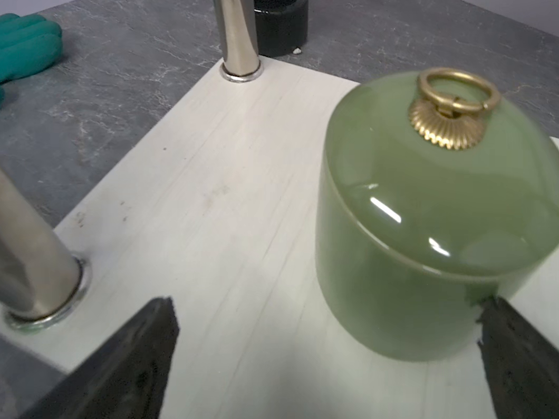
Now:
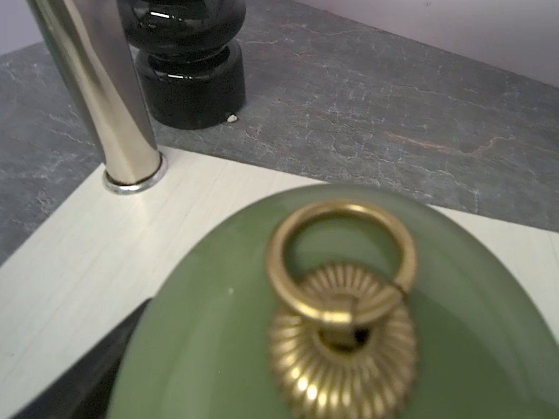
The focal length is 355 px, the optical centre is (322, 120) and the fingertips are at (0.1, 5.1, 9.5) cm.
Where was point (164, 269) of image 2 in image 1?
[269, 127]
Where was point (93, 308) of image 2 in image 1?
[228, 141]
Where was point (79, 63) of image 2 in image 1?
out of view
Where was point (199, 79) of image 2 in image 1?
[273, 14]
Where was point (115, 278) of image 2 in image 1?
[239, 128]
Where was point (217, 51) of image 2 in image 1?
out of view
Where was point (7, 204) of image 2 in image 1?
[135, 96]
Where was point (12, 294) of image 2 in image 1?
[177, 130]
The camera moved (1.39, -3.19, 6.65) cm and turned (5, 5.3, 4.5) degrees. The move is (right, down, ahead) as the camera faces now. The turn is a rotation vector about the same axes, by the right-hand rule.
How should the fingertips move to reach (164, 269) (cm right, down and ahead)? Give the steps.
Same point in image 1: (269, 127)
Lens distortion: small, but non-square pixels can throw off triangulation
Depth ~ 14.9 cm
Right of the camera ~ -6.7 cm
Down from the camera ~ 5.8 cm
From the fingertips = (right, down, depth) - fingertips = (-6.7, 5.8, 14.9) - (0.1, 5.1, 9.5) = (-6.8, 0.7, 5.4) cm
Between the fingers? no
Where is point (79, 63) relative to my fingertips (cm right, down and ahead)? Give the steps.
Same point in image 1: out of view, so can't triangulate
Depth ~ 12.6 cm
Right of the camera = (x - centre x) * depth / focal length = (79 - 322) * 12.6 / 355 = -8.6 cm
Down from the camera = (y - centre y) * depth / focal length = (63 - 120) * 12.6 / 355 = -2.0 cm
From the fingertips = (right, down, depth) - fingertips = (-8.6, -2.0, 12.6) - (0.1, 5.1, 9.5) = (-8.7, -7.1, 3.1) cm
Between the fingers? no
